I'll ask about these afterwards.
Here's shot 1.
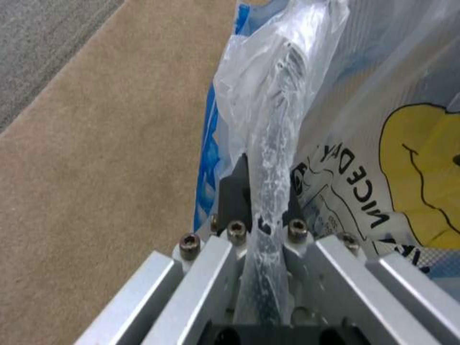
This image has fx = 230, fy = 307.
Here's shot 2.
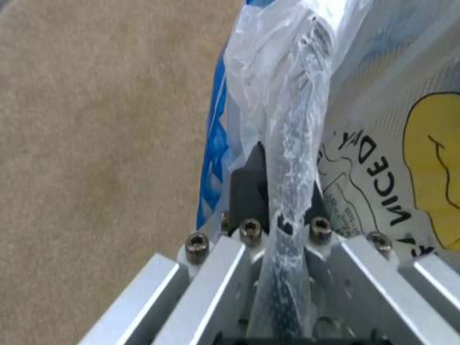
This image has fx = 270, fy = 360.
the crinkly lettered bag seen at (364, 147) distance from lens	22.8 cm
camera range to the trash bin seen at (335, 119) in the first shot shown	21.6 cm
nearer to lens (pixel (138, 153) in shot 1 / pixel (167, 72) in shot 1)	Pixel (138, 153) in shot 1
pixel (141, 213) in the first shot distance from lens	39.6 cm
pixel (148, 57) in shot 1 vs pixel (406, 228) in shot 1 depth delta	29.7 cm
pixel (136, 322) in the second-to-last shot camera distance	6.7 cm
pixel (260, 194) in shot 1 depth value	10.5 cm
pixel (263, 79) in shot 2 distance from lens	12.6 cm
